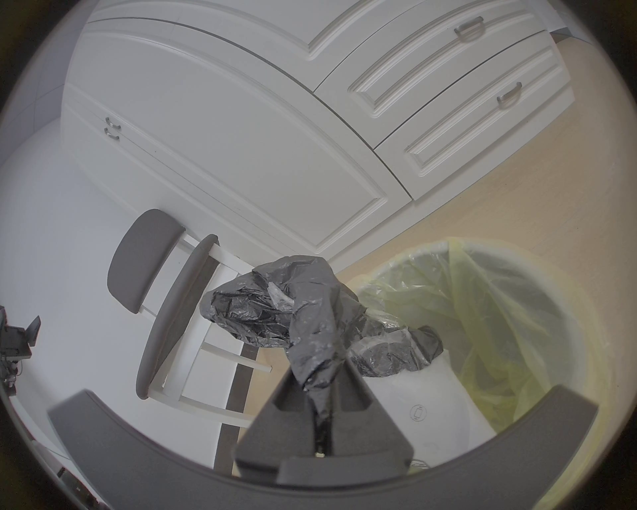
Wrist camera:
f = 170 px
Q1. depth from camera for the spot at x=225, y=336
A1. around 82.8 cm

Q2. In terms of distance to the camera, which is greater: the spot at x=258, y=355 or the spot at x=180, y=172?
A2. the spot at x=258, y=355

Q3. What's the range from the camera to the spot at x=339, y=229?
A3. around 53.4 cm

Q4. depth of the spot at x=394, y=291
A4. around 18.4 cm

